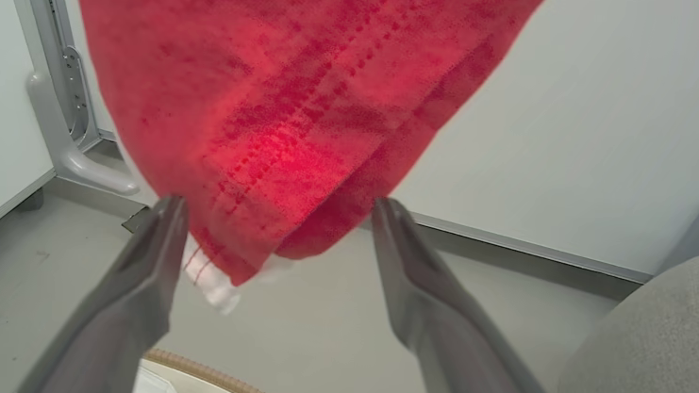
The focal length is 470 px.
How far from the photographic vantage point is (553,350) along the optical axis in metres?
0.691

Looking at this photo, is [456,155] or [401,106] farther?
[456,155]

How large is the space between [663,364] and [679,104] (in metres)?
0.345

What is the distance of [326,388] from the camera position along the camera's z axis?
0.587 metres

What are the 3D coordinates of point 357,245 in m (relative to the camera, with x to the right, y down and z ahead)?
(0.011, 0.082, 0.788)

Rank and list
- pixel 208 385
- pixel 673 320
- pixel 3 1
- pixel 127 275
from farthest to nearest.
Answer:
1. pixel 3 1
2. pixel 208 385
3. pixel 673 320
4. pixel 127 275

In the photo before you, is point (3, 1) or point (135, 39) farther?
point (3, 1)

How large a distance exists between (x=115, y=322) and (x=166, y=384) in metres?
0.420

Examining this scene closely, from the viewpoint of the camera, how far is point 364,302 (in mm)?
701

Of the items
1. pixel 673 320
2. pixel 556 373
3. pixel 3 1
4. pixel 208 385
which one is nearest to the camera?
pixel 673 320

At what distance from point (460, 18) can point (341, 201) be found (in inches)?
2.03

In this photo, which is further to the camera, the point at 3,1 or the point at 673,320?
the point at 3,1

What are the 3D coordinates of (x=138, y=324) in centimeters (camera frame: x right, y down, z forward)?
(-3.6, 2.2, 7.6)

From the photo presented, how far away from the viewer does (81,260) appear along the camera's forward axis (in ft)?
2.208

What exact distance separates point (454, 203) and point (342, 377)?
0.300m

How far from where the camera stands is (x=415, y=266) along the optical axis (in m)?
0.090

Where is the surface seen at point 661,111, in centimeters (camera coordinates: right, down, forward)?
(35.5, -9.9, 58.9)

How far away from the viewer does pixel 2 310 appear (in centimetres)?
58.3

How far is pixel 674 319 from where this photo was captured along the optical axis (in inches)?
14.95

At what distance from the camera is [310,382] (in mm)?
589

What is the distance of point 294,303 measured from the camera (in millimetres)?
680

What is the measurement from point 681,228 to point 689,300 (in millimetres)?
342

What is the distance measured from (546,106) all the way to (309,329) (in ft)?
1.376
